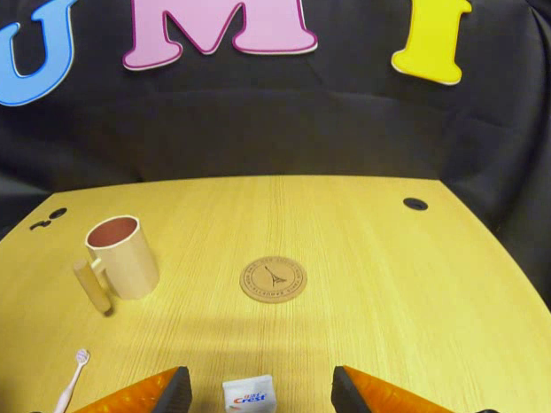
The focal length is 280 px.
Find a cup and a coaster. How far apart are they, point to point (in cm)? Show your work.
Cup: pixel (121, 258), depth ~ 32.7 cm
Coaster: pixel (272, 280), depth ~ 39.1 cm
Gap across the image ~ 19.3 cm
Depth gap = 39.1 - 32.7 = 6.4 cm
Total distance = sqrt(gap across the image**2 + depth gap**2) = sqrt(19.3**2 + 6.4**2) = 20.3 cm
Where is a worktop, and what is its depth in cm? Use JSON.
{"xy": [399, 320], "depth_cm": 31.2}
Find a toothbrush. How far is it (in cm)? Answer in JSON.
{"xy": [73, 379], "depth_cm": 25.1}
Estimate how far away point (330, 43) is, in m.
0.388
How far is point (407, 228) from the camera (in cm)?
47.2
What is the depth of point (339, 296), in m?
0.358
